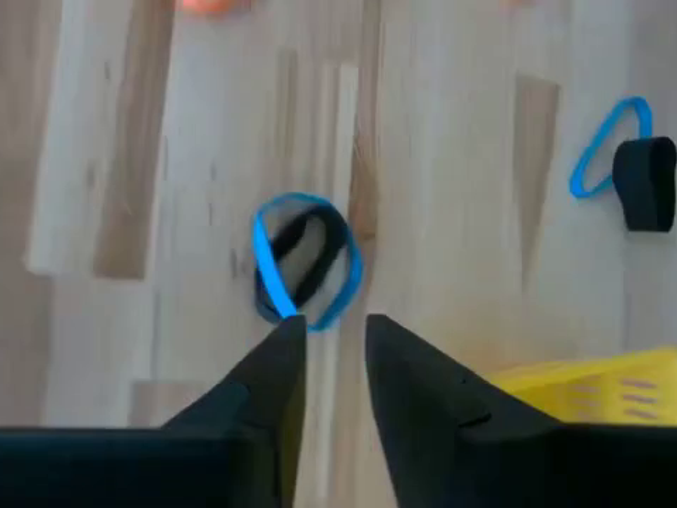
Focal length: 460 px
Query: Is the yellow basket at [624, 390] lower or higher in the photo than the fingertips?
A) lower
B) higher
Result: A)
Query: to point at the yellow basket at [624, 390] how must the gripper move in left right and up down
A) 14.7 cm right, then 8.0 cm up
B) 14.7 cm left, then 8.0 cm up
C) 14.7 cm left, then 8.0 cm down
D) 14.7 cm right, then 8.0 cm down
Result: D)
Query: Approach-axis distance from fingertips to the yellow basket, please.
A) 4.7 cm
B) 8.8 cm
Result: B)
